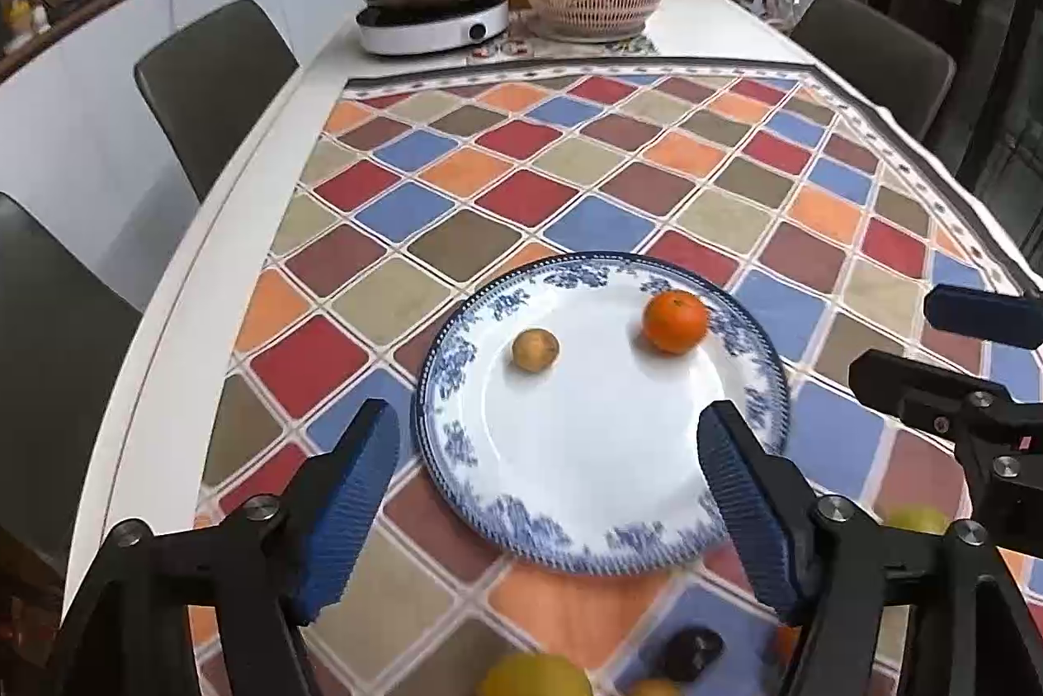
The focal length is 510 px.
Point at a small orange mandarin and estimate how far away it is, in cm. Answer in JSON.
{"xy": [675, 320], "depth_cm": 29.9}
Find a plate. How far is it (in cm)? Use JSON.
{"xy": [574, 466], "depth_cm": 26.2}
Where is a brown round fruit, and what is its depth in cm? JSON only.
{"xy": [533, 347], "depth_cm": 29.6}
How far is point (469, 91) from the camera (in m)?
0.607
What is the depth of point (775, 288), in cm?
35.7
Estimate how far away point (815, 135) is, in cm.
53.0
